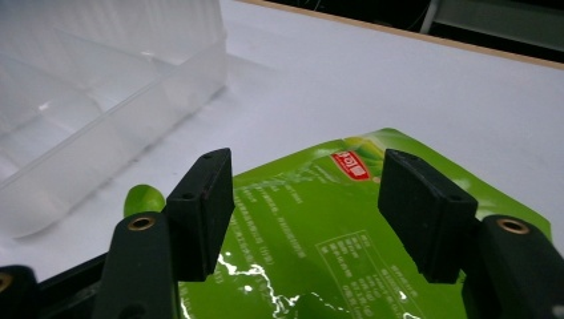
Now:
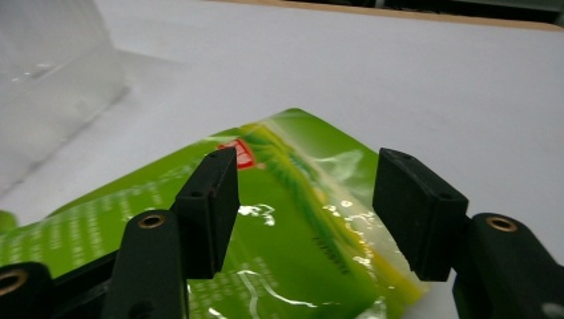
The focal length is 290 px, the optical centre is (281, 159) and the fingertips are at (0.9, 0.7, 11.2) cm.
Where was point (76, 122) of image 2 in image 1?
[184, 112]
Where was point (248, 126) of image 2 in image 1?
[352, 140]
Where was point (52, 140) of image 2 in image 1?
[165, 125]
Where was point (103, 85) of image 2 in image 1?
[209, 82]
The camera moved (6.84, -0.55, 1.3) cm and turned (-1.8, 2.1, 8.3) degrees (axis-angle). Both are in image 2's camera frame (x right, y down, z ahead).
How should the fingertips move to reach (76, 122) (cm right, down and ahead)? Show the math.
Match in image 1: (184, 112)
Lens distortion: small
Without the rotation = (184, 112) rotated by (1.8, -2.1, -8.3) degrees = (165, 118)
Disparity in x = 165 - 76 = 89 px
Pixels from centre = 165 - 281 = -116 px
Depth = (focal length * move right - pixels from centre * move ahead) / disparity = (290 * 6.84 - (-116) * 1.3) / 89 = (1983.6 - (-150.8)) / 89 = 2134.4 / 89 = 24.0 cm
Right of the camera ≈ -17.2 cm
Down from the camera ≈ -3.0 cm
From the fingertips = (right, down, depth) - fingertips = (-17.2, -3.0, 24.0) - (0.9, 0.7, 11.2) = (-18.1, -3.7, 12.8) cm
If I closed now, would that point be between the fingertips? no
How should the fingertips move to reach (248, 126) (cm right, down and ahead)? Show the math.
Match in image 1: (352, 140)
Lens distortion: small
Without the rotation = (352, 140) rotated by (1.8, -2.1, -8.3) degrees = (337, 122)
Disparity in x = 337 - 248 = 89 px
Pixels from centre = 337 - 281 = 56 px
Depth = (focal length * move right - pixels from centre * move ahead) / disparity = (290 * 6.84 - 56 * 1.3) / 89 = (1983.6 - 72.8) / 89 = 1910.8 / 89 = 21.5 cm
Right of the camera = (x - centre x) * depth / focal length = (248 - 281) * 21.5 / 290 = -2.4 cm
Down from the camera = (y - centre y) * depth / focal length = (126 - 159) * 21.5 / 290 = -2.4 cm
From the fingertips = (right, down, depth) - fingertips = (-2.4, -2.4, 21.5) - (0.9, 0.7, 11.2) = (-3.3, -3.1, 10.3) cm
If I closed now, would that point be between the fingertips? no
